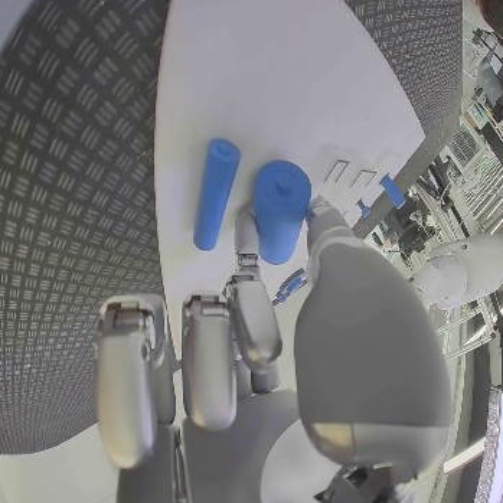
The thinner blue rod located at (x=218, y=192) — real length (cm)? Roughly is fine.
Answer: 5
What depth would a depth sensor at the camera report for the board located at (x=276, y=62) (cm)? Roughly is fine.
Answer: 6
